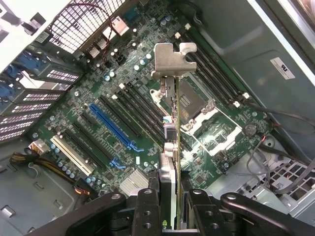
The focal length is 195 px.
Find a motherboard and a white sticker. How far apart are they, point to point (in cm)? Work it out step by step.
Motherboard: at (98, 88), depth ~ 31.6 cm
White sticker: at (281, 67), depth ~ 21.5 cm
Offset across the image ~ 23.5 cm
Depth offset = 31.6 - 21.5 = 10.1 cm
Total distance = sqrt(offset across the image**2 + depth offset**2) = sqrt(23.5**2 + 10.1**2) = 25.6 cm
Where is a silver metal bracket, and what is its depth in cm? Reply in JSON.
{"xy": [171, 59], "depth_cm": 12.8}
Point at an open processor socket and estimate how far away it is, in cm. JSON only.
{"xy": [199, 114], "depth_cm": 32.3}
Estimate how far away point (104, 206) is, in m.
0.093
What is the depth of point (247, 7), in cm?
18.7
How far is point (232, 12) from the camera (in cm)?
21.3
